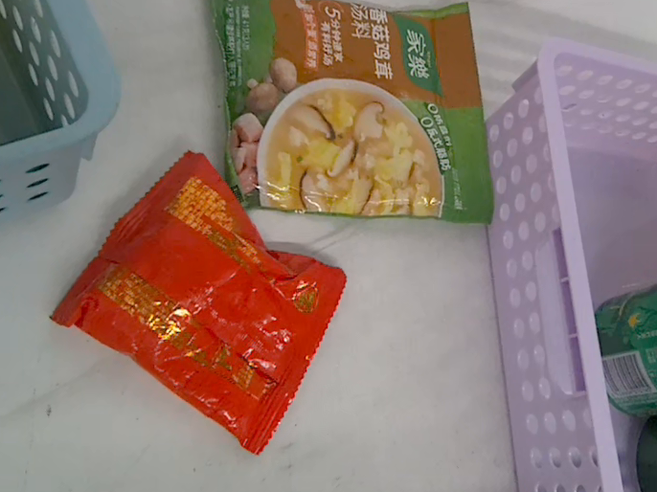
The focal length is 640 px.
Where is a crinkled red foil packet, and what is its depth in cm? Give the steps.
Position in the image: (218, 309)
Edge pixels: (114, 228), (310, 359)
Size in the image = √((310 - 114)² + (359 - 228)²) = 236 px
Physical size ≈ 9.8 cm
Depth = focal length · physical size / size in the image = 640 · 9.8 / 236 = 26.6 cm
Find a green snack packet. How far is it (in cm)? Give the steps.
Position in the image: (352, 102)
Edge pixels: (225, 89), (482, 106)
Size in the image = √((482 - 225)² + (106 - 89)²) = 258 px
Physical size ≈ 14.3 cm
Depth = focal length · physical size / size in the image = 640 · 14.3 / 258 = 35.5 cm
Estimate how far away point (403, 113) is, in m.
0.350
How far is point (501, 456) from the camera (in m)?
0.334
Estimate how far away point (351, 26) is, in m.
0.353
